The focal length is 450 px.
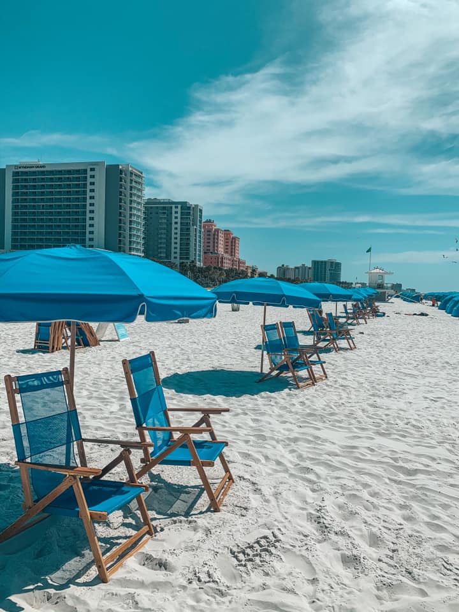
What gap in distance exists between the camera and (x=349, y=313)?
2477cm

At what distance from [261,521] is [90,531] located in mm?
1236

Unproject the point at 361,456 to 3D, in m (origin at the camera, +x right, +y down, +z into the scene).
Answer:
(1.31, 1.50, 4.45)

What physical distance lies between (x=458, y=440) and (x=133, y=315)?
407 centimetres

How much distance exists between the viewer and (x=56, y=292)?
2793mm

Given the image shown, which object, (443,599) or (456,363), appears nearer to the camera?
(443,599)

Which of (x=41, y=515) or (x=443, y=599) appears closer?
(x=443, y=599)

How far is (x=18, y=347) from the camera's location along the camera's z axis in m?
10.4

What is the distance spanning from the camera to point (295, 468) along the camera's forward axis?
161 inches

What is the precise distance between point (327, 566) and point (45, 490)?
1791 millimetres

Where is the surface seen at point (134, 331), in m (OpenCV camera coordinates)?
(-2.91, 0.77, 13.73)

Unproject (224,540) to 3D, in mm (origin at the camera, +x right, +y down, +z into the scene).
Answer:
(-31, 1521, 2895)

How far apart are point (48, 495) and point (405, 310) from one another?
35.2 meters

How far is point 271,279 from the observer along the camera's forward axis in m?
7.52

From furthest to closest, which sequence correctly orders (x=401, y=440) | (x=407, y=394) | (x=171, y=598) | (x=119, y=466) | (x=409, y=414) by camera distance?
(x=407, y=394)
(x=409, y=414)
(x=401, y=440)
(x=119, y=466)
(x=171, y=598)

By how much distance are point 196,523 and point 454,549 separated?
1.70 metres

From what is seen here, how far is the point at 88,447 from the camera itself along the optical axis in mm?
4426

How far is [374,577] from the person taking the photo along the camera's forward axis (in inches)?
102

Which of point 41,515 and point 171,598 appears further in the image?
point 41,515

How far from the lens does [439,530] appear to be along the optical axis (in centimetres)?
312

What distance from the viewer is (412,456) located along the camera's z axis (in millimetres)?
4473

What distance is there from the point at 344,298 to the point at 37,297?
12.7 metres

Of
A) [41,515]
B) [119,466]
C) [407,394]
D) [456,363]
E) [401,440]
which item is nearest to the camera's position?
[41,515]
